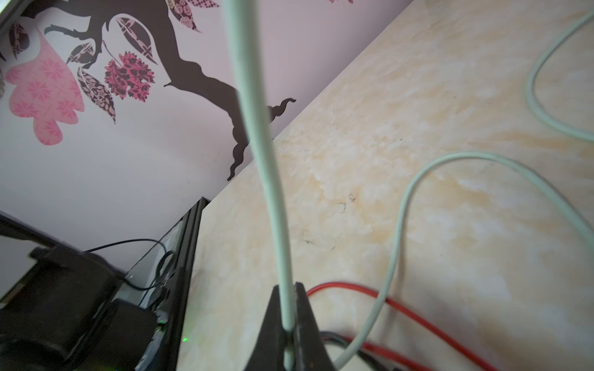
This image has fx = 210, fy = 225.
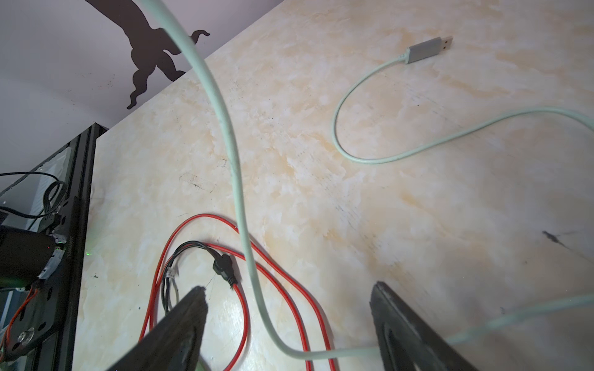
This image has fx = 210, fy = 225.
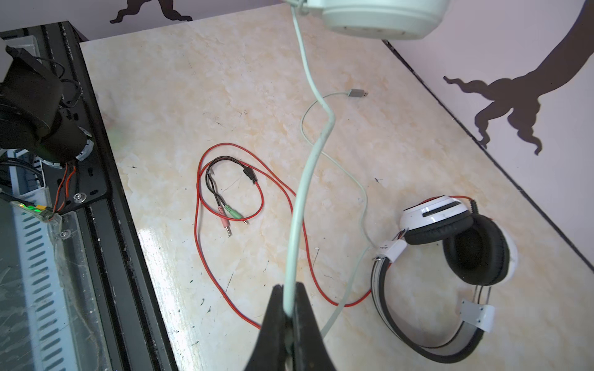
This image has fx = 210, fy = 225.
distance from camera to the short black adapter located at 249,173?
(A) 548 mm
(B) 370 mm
B

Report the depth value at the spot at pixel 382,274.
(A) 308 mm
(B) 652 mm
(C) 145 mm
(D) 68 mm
A

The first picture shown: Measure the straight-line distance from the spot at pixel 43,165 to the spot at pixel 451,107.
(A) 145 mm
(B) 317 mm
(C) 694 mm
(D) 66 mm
C

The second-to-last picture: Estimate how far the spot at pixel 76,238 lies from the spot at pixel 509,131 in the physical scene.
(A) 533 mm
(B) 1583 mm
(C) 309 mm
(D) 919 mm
A

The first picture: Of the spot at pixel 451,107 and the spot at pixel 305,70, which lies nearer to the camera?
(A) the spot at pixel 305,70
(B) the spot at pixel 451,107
B

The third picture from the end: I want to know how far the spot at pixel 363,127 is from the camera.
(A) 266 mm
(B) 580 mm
A

